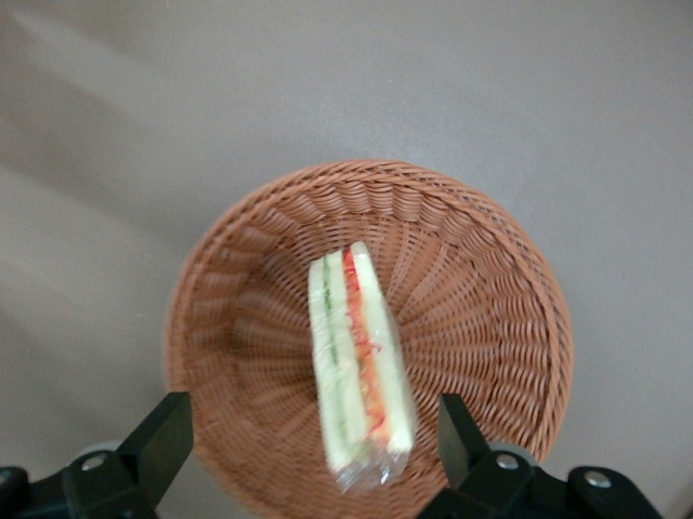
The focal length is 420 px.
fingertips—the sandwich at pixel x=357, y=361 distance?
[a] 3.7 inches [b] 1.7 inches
a
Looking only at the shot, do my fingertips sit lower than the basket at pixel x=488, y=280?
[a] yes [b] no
a
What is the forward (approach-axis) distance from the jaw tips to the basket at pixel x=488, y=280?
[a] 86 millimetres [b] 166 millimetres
b
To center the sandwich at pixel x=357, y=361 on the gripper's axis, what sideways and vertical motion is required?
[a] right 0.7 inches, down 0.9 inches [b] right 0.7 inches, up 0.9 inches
a
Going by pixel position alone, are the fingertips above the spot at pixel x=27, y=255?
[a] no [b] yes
a
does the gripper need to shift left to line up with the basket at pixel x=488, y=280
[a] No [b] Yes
a
